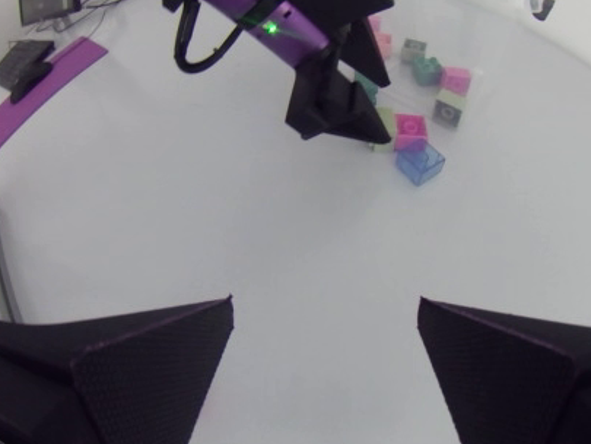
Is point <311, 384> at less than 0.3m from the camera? yep
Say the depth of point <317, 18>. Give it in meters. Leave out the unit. 0.187
